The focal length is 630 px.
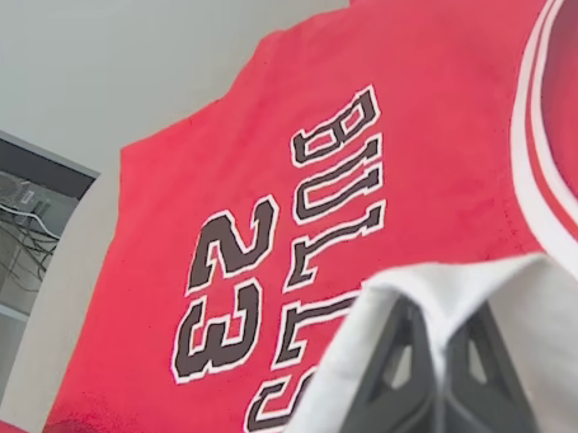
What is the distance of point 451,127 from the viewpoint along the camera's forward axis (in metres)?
0.229

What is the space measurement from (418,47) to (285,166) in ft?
0.312

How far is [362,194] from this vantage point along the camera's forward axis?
25.8 cm

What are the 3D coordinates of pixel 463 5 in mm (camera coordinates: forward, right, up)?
(252, 70, 87)

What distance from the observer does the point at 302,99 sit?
1.119ft

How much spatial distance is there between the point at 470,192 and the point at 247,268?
0.139 m

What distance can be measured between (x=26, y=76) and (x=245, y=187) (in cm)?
77.4

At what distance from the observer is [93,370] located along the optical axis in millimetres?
419

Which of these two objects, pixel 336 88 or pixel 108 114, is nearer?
pixel 336 88

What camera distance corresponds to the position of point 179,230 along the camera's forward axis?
40.5 centimetres

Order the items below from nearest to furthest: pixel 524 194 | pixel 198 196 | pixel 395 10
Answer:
pixel 524 194 → pixel 395 10 → pixel 198 196

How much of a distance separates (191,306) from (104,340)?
102 millimetres

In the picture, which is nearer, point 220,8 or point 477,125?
point 477,125

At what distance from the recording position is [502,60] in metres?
0.221

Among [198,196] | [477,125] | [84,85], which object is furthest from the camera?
[84,85]

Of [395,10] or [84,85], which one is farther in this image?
[84,85]

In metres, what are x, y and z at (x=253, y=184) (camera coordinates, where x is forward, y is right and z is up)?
(0.349, -0.018, 0.017)

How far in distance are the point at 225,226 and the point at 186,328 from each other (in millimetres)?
58

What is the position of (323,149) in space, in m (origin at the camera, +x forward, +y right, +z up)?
(0.303, 0.016, 0.032)

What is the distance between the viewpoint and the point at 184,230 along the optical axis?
0.399 m

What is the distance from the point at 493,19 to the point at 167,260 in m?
0.246

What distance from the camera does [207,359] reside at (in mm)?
315

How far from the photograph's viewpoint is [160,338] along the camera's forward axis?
36.7 centimetres
